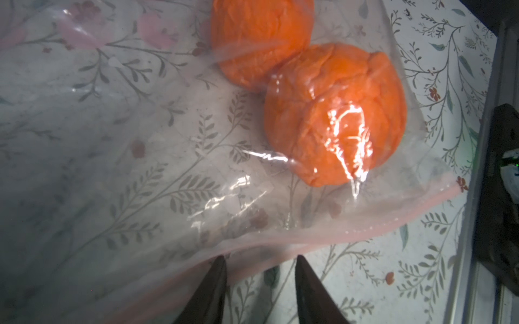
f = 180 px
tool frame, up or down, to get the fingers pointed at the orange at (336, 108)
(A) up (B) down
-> A
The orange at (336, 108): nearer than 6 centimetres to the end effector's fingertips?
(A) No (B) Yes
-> A
